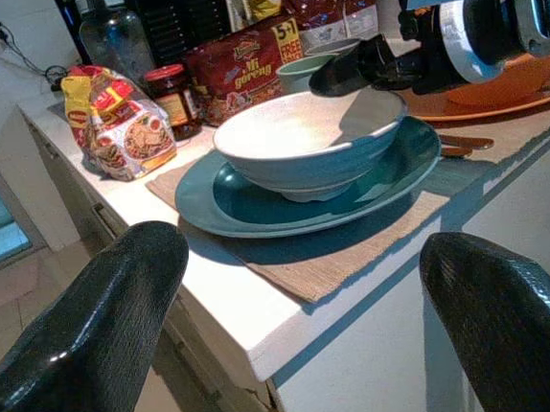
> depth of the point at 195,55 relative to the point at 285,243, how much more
255mm
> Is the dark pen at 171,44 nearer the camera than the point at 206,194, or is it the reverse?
Can't see any dark pen
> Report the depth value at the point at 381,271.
278mm
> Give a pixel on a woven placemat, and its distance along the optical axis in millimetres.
342,257, 270mm
